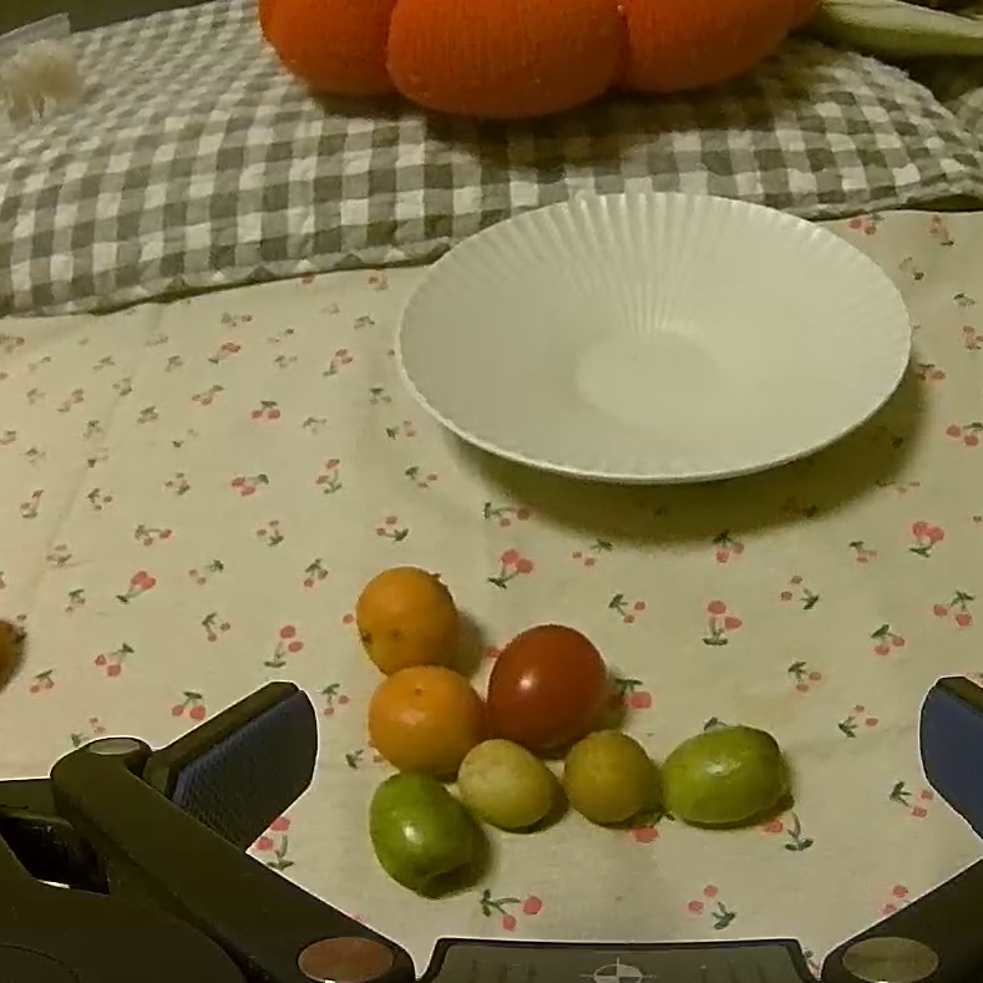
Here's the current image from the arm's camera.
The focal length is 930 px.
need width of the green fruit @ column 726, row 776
Roughly 3.4 cm
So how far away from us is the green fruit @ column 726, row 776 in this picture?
Roughly 24.1 cm
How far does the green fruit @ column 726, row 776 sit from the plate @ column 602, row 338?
Roughly 23.0 cm
